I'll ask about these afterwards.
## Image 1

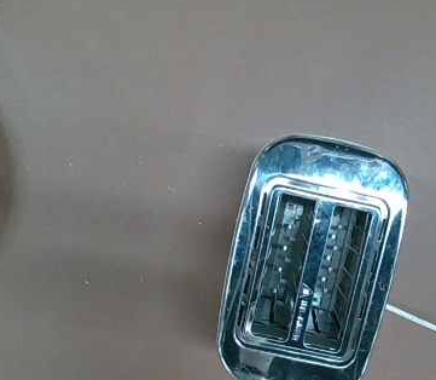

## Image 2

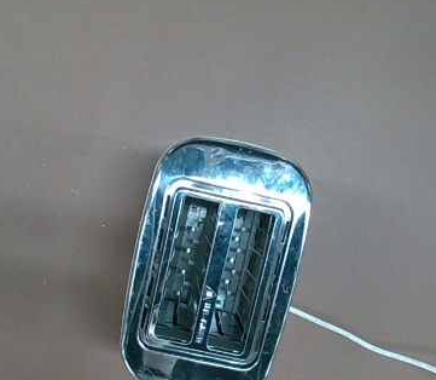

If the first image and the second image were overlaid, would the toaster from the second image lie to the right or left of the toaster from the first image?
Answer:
left
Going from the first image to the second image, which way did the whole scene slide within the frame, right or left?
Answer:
left
